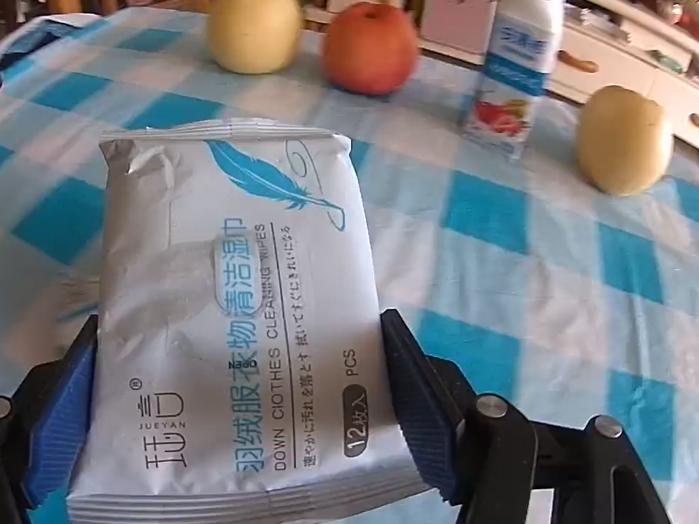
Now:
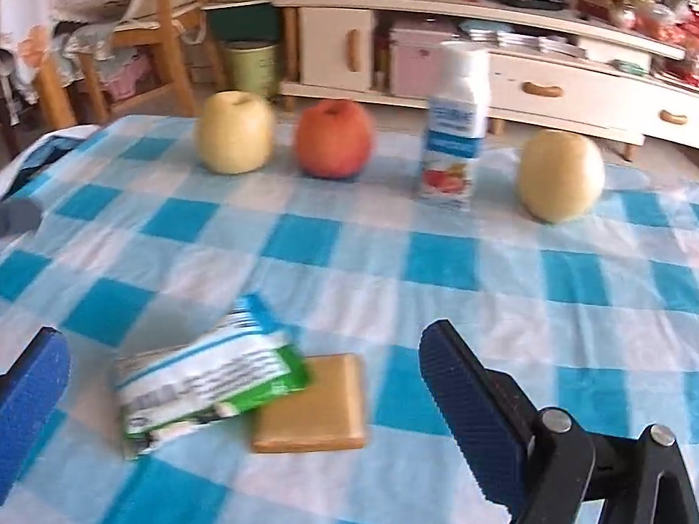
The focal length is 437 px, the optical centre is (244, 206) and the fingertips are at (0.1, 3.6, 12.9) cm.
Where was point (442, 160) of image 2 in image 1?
[499, 92]
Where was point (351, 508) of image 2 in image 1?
out of view
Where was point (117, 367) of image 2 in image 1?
[62, 292]
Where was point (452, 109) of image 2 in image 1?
[522, 33]
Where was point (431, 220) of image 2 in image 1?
[477, 161]
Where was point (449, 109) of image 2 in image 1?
[519, 33]
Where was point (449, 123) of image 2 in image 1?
[516, 49]
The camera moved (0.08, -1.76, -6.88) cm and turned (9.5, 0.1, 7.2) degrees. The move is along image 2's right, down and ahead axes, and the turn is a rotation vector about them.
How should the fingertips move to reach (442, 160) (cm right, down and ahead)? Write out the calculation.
In image 1: (499, 92)
Lens distortion: too large to triangulate
Depth by eye ≈ 32.9 cm
Right of the camera ≈ 16.2 cm
Down from the camera ≈ -3.8 cm
From the fingertips = (right, down, depth) - fingertips = (16.2, -3.8, 32.9) - (0.1, 3.6, 12.9) = (16.1, -7.4, 20.0) cm
Between the fingers? no
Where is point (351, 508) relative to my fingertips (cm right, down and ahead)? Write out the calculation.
In image 1: out of view, so can't triangulate
Depth by eye ≈ 17.2 cm
Right of the camera ≈ 5.3 cm
Down from the camera ≈ 14.8 cm
From the fingertips = (right, down, depth) - fingertips = (5.3, 14.8, 17.2) - (0.1, 3.6, 12.9) = (5.2, 11.2, 4.3) cm
Between the fingers? no
